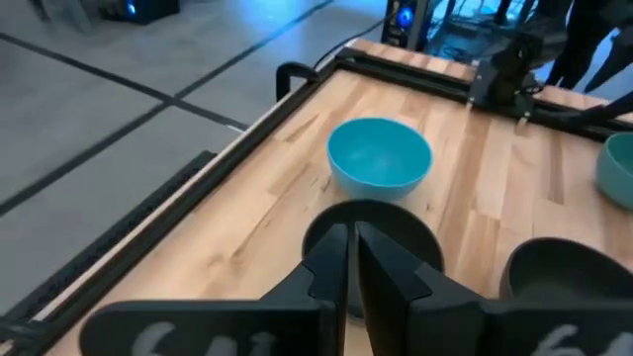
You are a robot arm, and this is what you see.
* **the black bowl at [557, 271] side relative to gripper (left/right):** right
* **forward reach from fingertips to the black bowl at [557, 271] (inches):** 8.6
